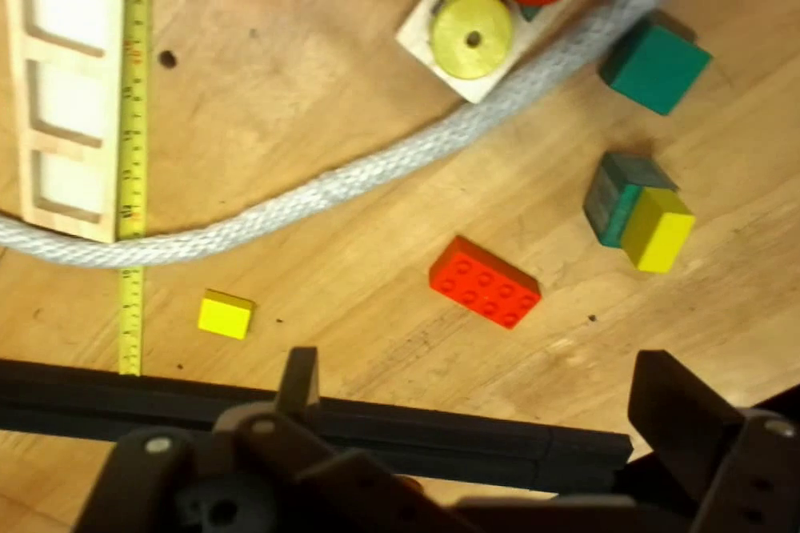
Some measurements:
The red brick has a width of 3.7 cm.
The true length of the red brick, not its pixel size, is 6.7 cm.
